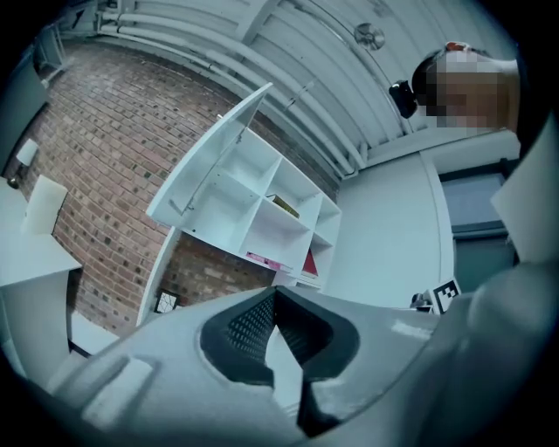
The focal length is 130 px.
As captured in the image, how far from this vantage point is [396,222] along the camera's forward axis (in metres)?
0.927

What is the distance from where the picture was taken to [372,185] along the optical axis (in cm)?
129.8

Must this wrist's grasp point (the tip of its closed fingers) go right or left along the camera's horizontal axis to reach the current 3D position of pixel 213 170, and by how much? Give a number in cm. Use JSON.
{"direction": "left", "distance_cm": 31.1}

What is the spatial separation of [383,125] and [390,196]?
830 millimetres

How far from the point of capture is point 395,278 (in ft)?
2.464

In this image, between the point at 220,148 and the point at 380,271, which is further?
the point at 380,271

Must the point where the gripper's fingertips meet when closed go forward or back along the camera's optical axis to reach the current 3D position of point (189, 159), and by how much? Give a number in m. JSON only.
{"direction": "forward", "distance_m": 0.140}

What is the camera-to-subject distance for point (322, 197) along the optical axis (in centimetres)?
97.4

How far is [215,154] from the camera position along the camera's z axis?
1.408 ft

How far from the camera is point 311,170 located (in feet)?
4.689

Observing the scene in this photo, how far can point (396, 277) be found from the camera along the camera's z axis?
75.2 centimetres

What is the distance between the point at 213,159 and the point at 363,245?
132.3cm

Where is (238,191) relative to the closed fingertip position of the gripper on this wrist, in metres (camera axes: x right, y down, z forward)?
(-0.226, -0.216, 0.606)

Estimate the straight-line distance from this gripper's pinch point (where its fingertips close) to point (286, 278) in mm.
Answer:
801

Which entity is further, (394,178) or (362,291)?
(394,178)

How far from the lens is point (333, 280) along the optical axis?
117.9 centimetres

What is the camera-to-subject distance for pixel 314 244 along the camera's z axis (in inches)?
44.31

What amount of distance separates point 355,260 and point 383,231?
0.366 meters

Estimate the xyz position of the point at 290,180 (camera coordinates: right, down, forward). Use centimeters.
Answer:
(9.6, -30.6, 97.6)

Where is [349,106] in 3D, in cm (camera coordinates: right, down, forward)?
(76.0, -121.0, 103.0)

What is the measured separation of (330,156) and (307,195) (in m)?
0.699

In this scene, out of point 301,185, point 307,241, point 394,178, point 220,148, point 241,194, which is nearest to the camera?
point 220,148

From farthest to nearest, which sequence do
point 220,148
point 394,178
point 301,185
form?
1. point 394,178
2. point 301,185
3. point 220,148

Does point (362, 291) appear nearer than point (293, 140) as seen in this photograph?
Yes

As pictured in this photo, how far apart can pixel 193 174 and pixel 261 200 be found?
0.378 metres

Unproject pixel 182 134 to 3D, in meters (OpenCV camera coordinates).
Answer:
(-0.680, -0.623, 0.728)

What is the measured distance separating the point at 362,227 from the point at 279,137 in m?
1.246
